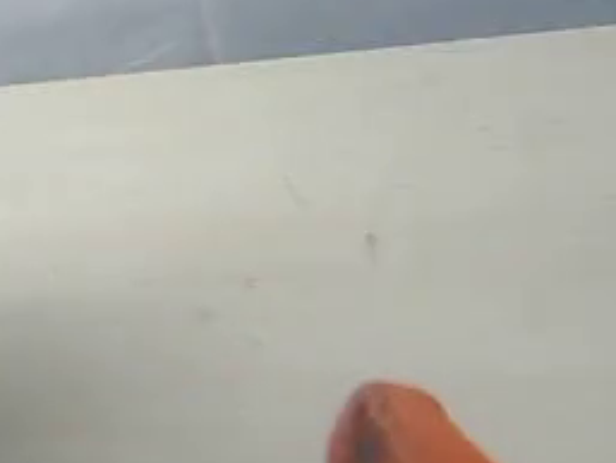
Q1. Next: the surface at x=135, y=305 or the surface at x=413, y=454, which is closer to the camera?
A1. The surface at x=413, y=454

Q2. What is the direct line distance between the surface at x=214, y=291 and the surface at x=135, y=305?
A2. ~0.038 m

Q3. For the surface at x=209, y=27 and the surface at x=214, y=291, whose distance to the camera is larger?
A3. The surface at x=209, y=27

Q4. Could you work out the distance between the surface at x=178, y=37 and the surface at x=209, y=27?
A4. ~0.026 m

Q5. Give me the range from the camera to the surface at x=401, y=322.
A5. ~0.516 m

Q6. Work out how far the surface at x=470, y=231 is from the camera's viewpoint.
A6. ~0.562 m

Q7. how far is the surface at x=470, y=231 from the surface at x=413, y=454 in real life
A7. ~0.465 m

